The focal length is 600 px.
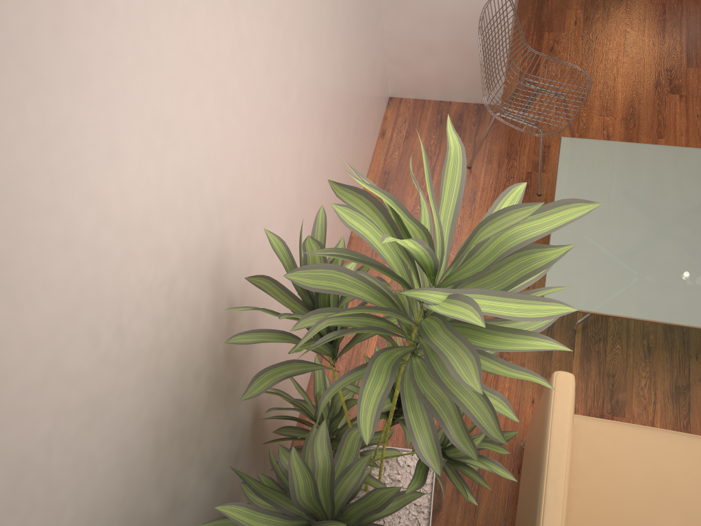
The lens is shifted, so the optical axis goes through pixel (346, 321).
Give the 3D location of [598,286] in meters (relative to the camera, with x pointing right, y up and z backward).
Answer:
(1.05, 0.15, -2.50)

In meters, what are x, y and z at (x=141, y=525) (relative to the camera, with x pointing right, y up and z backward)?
(-0.55, -0.55, -1.63)

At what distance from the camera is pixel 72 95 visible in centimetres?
113

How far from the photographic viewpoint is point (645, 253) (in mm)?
2547

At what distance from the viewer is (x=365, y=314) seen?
140cm

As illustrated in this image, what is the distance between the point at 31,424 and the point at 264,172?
1.21m

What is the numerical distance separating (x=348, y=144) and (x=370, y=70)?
0.53 m

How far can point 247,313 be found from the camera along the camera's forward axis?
213cm

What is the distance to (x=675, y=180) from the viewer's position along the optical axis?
2697 mm

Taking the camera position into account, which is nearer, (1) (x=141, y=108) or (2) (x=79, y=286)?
(2) (x=79, y=286)

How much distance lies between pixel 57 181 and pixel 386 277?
231 centimetres

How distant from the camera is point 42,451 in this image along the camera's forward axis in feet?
3.93

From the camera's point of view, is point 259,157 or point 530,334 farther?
point 259,157

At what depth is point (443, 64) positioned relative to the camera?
362 centimetres

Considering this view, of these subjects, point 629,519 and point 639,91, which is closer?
point 629,519

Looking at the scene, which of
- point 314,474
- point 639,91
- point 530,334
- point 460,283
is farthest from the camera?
point 639,91

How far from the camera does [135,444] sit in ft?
5.03

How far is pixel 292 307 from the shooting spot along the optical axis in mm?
1749

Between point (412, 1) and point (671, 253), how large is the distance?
1935 mm

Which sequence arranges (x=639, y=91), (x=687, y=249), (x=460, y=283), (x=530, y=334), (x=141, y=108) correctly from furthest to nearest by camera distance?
1. (x=639, y=91)
2. (x=687, y=249)
3. (x=141, y=108)
4. (x=460, y=283)
5. (x=530, y=334)

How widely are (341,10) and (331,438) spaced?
6.05 ft

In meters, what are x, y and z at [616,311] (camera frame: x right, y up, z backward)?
(1.09, 0.04, -2.44)

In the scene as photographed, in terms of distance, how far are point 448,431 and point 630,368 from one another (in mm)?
1944
